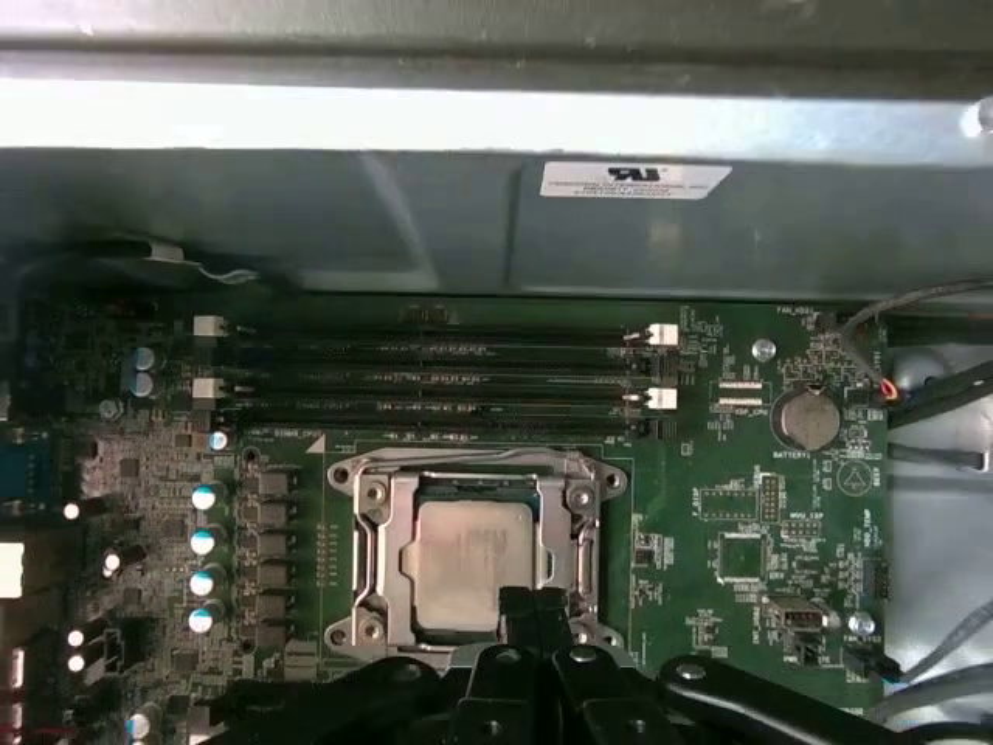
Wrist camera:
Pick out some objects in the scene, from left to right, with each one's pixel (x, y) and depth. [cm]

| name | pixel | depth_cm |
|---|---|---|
| cylindrical capacitor | [79, 509] | 20.3 |
| cylindrical capacitor | [84, 657] | 20.1 |
| cylindrical capacitor | [90, 630] | 20.4 |
| cylindrical capacitor | [115, 561] | 20.0 |
| cylindrical capacitor | [141, 384] | 20.5 |
| cylindrical capacitor | [145, 359] | 20.6 |
| cylindrical capacitor | [204, 618] | 20.3 |
| cylindrical capacitor | [204, 540] | 20.3 |
| cylindrical capacitor | [205, 497] | 20.4 |
| cylindrical capacitor | [208, 581] | 20.3 |
| metal CPU socket bracket | [384, 486] | 20.6 |
| black RAM slot | [615, 395] | 21.0 |
| green motherboard | [740, 520] | 21.3 |
| black cable | [846, 332] | 19.7 |
| black cable | [899, 452] | 22.4 |
| black cable | [911, 413] | 22.3 |
| black cable | [967, 689] | 16.9 |
| black cable | [981, 616] | 16.8 |

